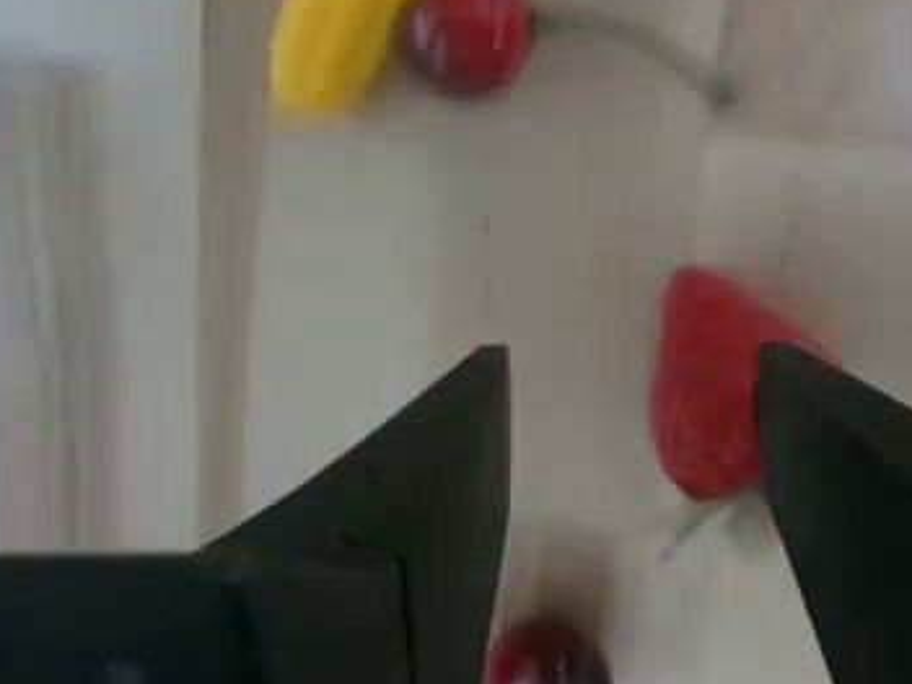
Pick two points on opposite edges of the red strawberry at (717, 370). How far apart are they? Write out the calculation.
True size: about 3.4 cm
Edges: (678, 487), (745, 288)
Apparent size = sqrt((745 - 678)^2 + (487 - 288)^2) = 210 px
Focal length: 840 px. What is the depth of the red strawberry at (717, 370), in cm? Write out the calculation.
Distance = focal length * true size / apparent size = 840 * 3.4 / 210 = 13.6 cm
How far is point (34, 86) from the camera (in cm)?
15.0
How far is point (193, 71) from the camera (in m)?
0.145
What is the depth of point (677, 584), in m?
0.151
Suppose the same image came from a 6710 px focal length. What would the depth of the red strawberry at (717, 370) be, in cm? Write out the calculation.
Distance = focal length * true size / apparent size = 6710 * 3.4 / 210 = 108.6 cm
